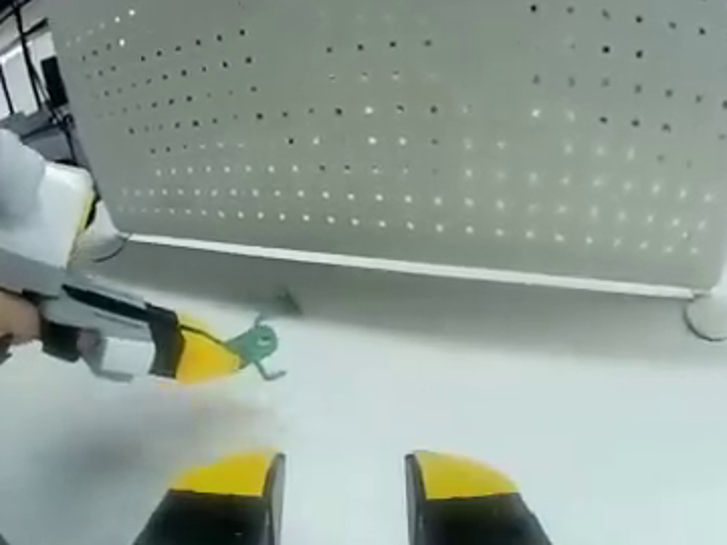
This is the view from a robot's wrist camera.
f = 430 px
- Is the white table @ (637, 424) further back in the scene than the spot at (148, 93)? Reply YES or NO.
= NO
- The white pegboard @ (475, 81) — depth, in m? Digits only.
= 0.278
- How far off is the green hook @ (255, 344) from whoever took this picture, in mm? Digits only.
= 275
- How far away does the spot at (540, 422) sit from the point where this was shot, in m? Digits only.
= 0.247
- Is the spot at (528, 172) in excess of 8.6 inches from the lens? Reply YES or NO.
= YES
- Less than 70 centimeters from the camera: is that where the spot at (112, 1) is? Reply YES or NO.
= YES
